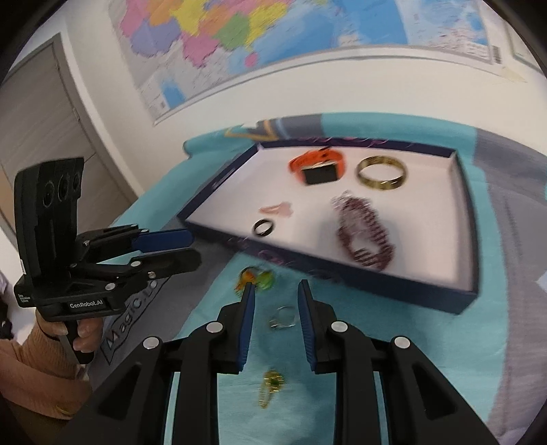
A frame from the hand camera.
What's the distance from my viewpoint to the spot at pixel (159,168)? 0.828 m
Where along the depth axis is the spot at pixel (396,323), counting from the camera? 0.112 m
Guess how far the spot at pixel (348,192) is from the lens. 0.211 m
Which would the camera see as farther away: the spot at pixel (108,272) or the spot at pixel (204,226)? The spot at pixel (204,226)
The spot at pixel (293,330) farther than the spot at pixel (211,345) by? 0.067 m
